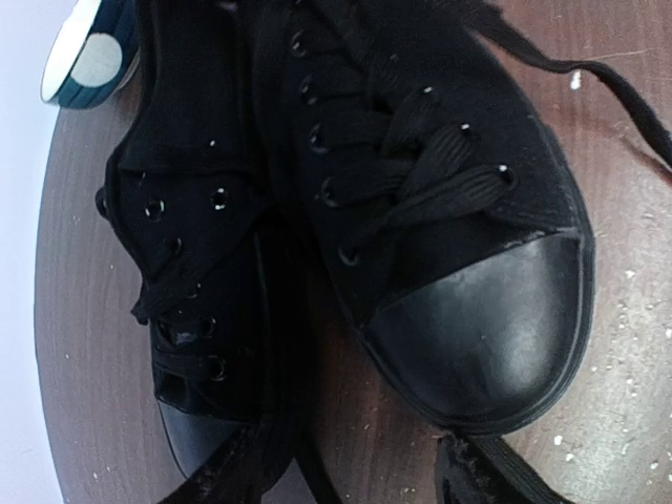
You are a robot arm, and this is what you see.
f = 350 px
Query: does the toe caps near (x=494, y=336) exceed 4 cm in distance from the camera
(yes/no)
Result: yes
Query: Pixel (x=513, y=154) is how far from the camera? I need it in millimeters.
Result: 85 mm
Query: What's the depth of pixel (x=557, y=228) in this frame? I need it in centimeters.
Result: 8.0 cm
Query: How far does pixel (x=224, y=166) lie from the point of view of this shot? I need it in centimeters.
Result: 12.3 cm
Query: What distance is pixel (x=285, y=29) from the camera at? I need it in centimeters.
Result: 11.1 cm
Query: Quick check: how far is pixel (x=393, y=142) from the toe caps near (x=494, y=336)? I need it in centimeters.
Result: 6.0 cm
